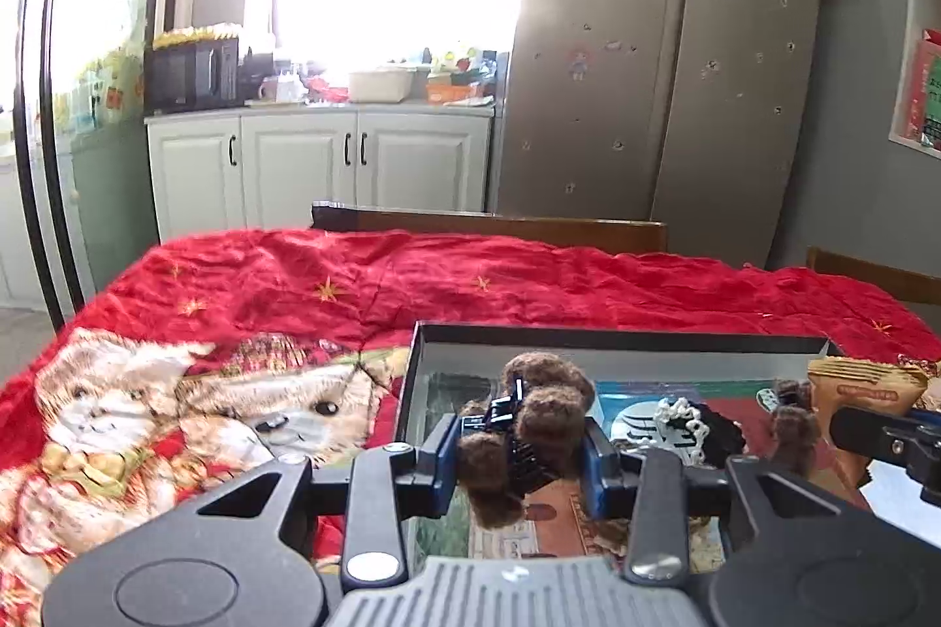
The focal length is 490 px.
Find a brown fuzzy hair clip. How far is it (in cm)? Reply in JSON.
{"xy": [560, 394], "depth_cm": 13.7}
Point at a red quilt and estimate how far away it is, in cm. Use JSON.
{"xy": [125, 417], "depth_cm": 22.6}
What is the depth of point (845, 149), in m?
1.134
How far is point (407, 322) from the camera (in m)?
0.370
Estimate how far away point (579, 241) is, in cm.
61.3
